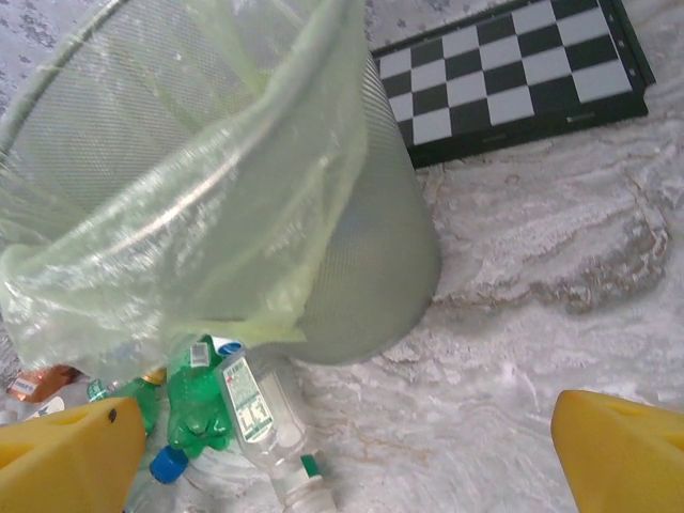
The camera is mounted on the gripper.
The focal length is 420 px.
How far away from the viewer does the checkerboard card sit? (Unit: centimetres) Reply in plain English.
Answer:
It's about 42.3 cm away.
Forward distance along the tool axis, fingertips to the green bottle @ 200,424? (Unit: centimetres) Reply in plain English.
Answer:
The green bottle @ 200,424: 20.7 cm.
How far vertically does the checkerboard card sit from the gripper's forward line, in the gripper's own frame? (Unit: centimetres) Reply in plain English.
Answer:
Move 6.5 cm up.
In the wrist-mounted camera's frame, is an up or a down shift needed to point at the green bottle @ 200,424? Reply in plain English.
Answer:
Should be down.
